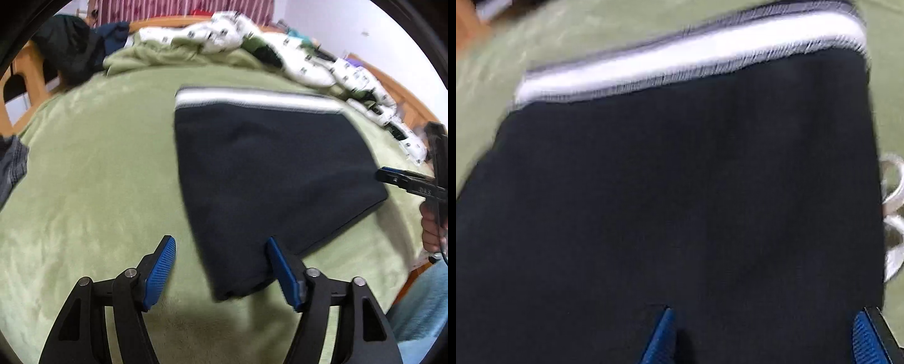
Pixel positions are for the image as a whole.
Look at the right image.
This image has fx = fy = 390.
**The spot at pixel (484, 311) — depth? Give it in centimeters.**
17 centimeters

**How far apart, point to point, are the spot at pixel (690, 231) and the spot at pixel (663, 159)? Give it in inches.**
2 inches

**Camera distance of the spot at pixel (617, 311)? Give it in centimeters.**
15 centimeters

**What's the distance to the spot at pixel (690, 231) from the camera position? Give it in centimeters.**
16 centimeters

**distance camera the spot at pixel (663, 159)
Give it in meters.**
0.20 meters

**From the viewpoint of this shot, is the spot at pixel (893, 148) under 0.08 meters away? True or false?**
false

